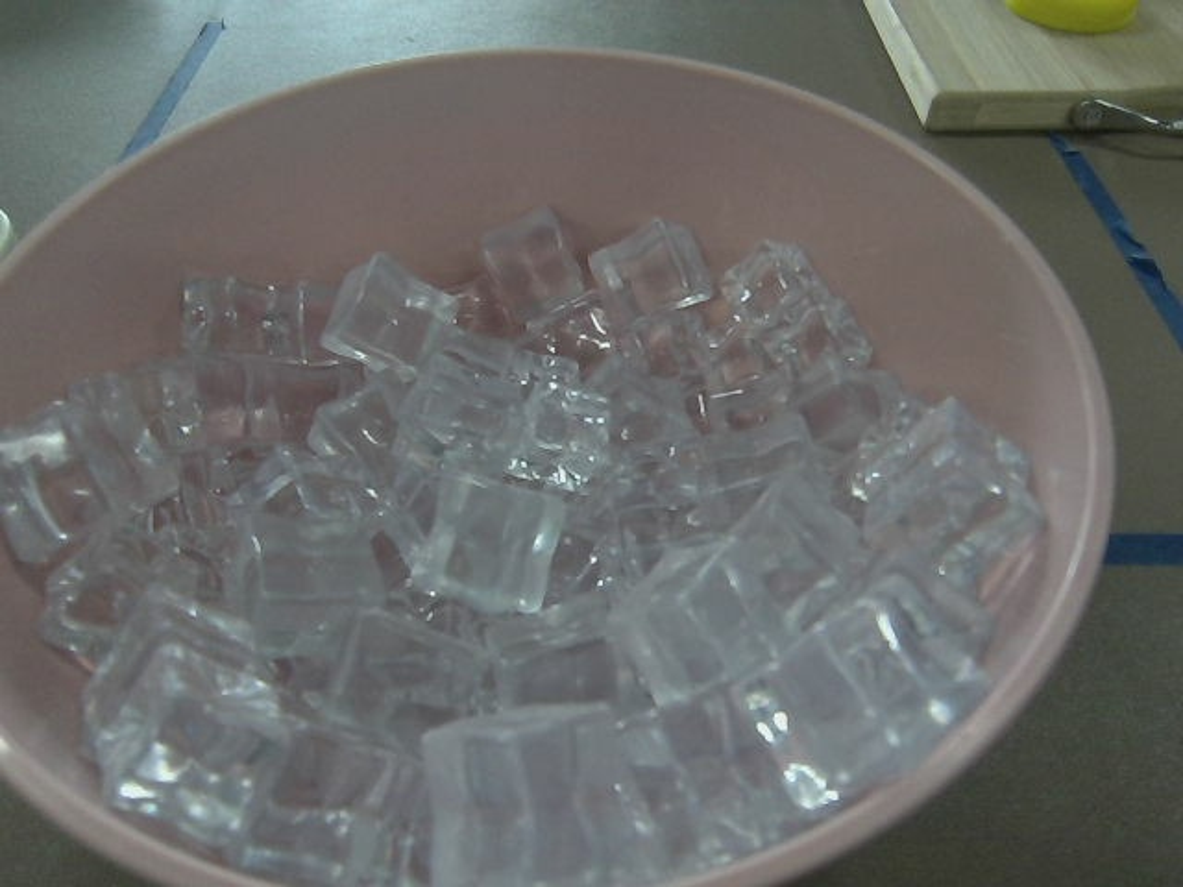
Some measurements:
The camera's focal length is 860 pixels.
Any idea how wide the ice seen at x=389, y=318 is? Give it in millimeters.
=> Around 26 mm, I'd say.
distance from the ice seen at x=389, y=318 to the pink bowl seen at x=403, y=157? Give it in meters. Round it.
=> I'd say 0.04 m.
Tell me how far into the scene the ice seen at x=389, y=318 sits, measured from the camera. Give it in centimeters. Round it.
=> Estimated at 21 cm.
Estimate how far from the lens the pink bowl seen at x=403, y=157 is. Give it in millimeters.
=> About 218 mm.
